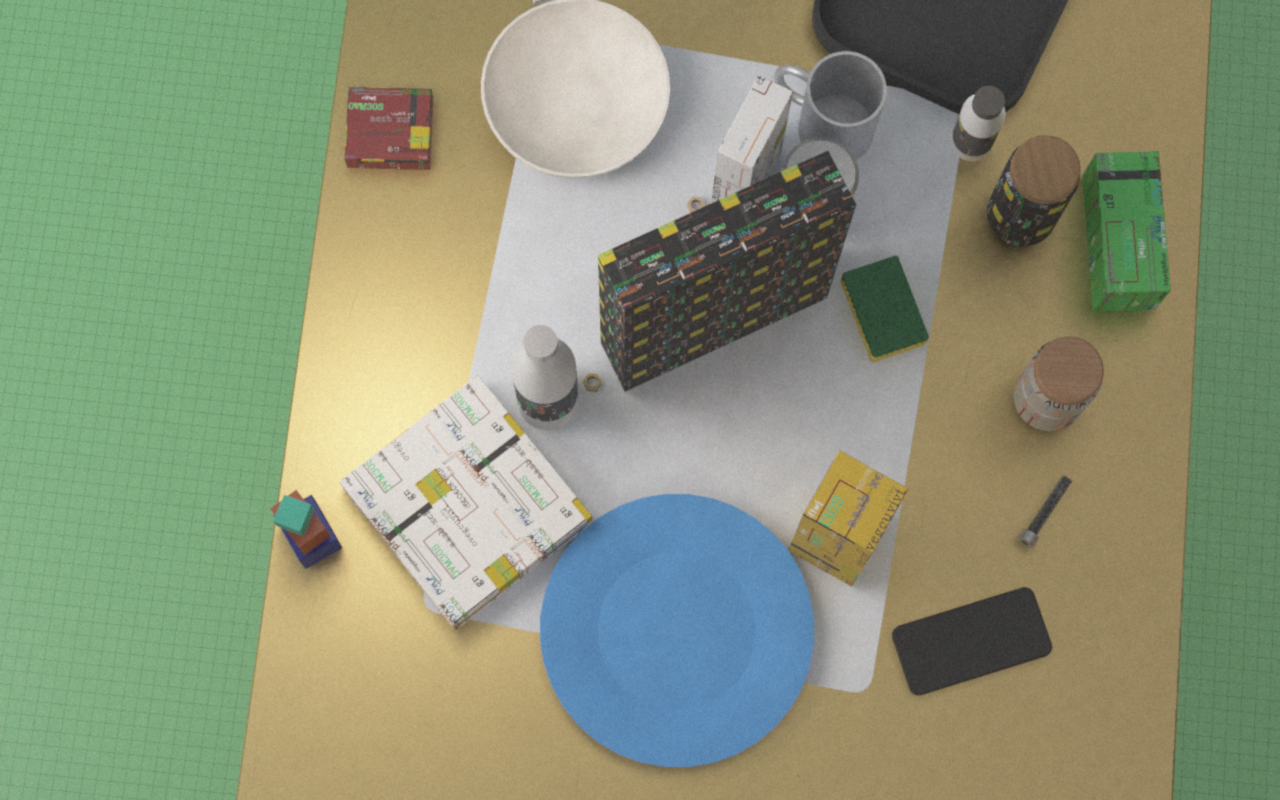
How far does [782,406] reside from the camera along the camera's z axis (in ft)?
7.640

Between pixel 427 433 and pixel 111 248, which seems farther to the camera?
pixel 111 248

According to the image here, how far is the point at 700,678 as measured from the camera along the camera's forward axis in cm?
226.3

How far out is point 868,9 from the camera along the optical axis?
2.421 m

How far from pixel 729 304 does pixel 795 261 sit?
0.079 metres

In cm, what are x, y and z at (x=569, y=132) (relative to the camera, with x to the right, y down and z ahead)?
(-7.1, -26.9, 238.7)

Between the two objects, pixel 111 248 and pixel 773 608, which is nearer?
pixel 773 608

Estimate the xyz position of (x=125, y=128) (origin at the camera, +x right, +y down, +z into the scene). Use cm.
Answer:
(-67.7, -35.7, 312.1)

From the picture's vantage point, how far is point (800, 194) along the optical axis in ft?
6.762

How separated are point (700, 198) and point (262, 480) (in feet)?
2.938

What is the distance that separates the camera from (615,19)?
2.378 m

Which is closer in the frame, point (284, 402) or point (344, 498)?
point (344, 498)

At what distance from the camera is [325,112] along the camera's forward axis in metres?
3.129

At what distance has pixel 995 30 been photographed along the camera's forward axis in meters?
2.417

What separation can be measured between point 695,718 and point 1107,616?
0.410 m

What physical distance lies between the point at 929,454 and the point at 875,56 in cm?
41.5

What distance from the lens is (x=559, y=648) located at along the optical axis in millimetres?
2258
